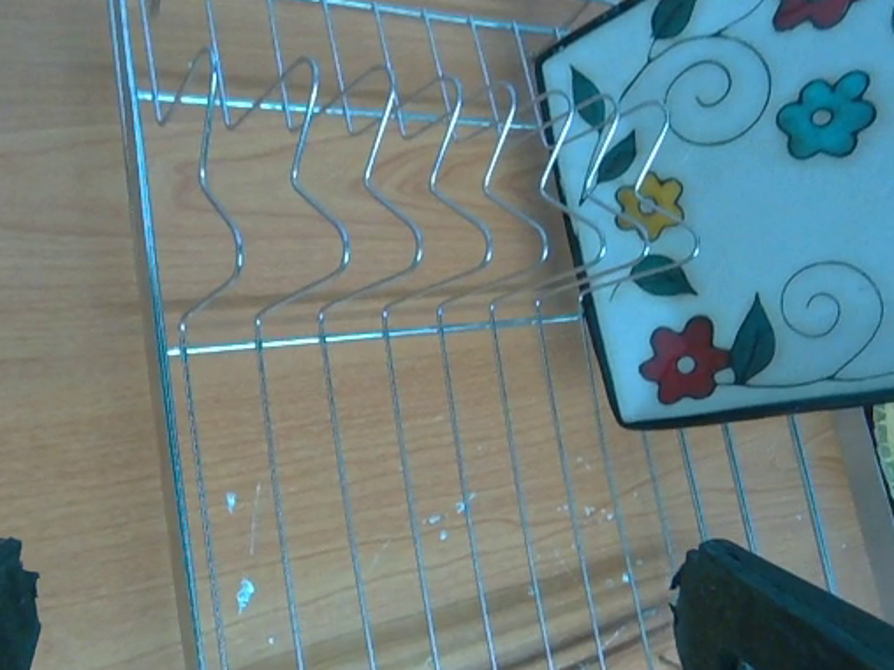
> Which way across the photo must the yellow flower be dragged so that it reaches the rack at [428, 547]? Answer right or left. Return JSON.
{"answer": "left"}
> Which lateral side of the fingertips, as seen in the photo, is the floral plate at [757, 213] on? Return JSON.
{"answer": "right"}
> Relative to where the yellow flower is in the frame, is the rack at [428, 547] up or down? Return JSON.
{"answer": "down"}
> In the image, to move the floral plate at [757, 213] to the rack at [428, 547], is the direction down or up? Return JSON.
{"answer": "down"}
